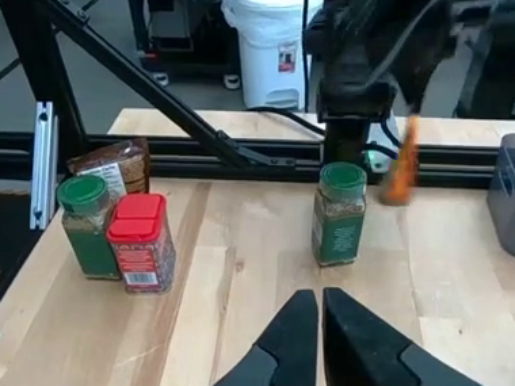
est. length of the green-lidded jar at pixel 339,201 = 0.108 meters
